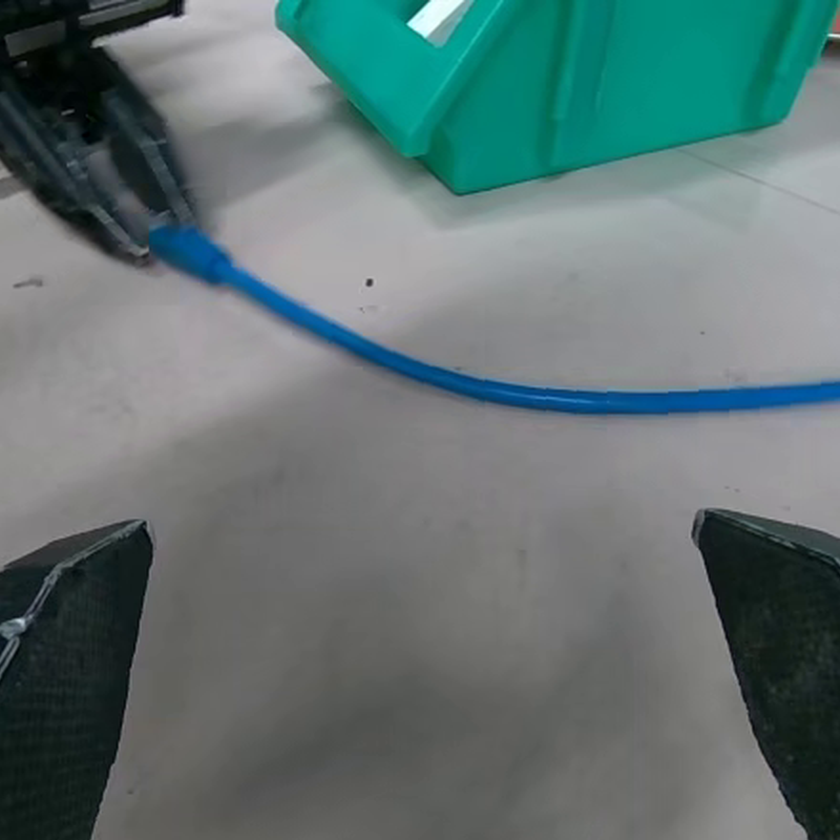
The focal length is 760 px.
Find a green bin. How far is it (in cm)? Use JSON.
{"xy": [539, 86], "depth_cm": 21.6}
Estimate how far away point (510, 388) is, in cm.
17.1
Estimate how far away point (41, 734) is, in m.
0.067
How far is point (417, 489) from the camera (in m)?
0.154
